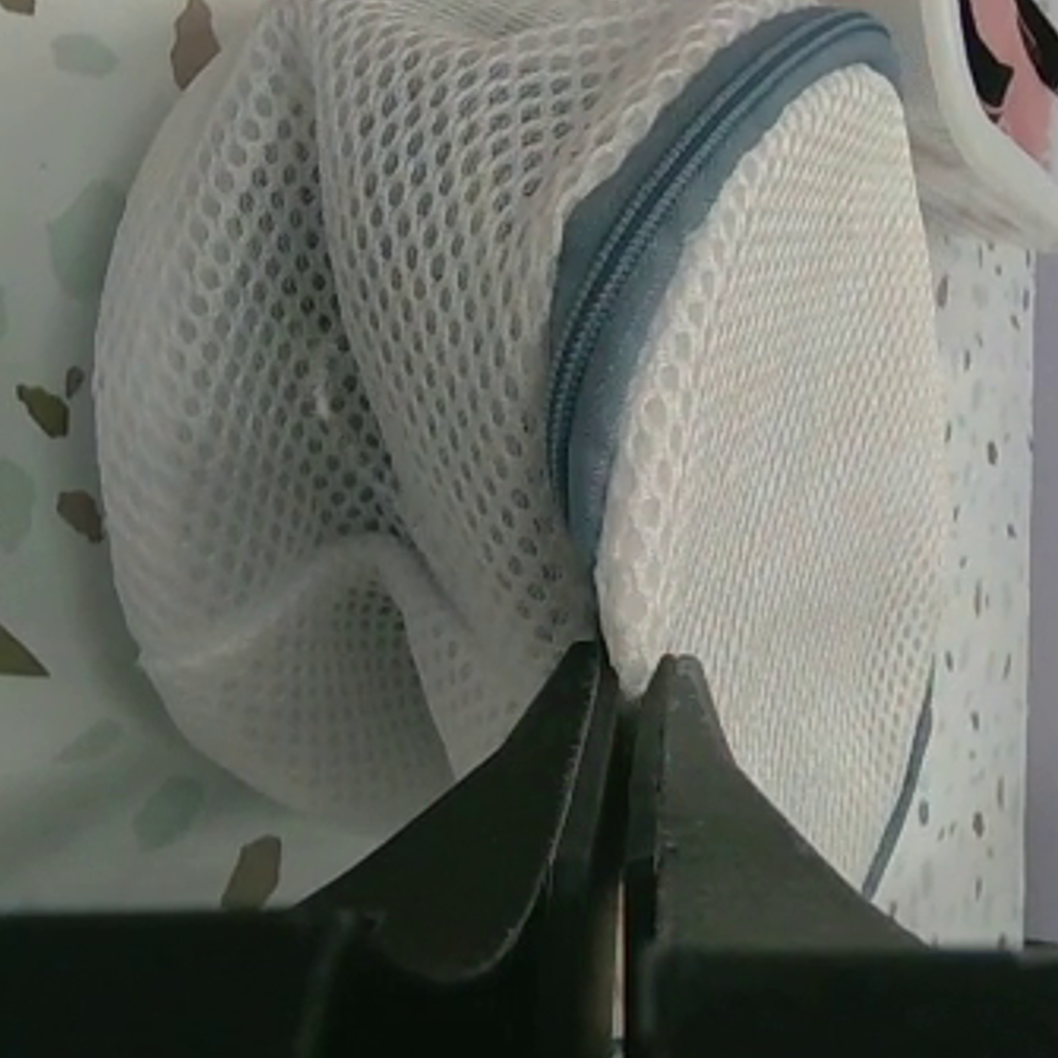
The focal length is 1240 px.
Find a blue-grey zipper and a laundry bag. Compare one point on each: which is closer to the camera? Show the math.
Blue-grey zipper: pixel (819, 30), depth: about 16.1 cm
Laundry bag: pixel (516, 307), depth: about 13.5 cm
Comparison: 13.5 < 16.1
Answer: laundry bag
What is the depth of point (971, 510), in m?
0.63
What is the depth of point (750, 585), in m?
0.17
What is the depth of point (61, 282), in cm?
19.4
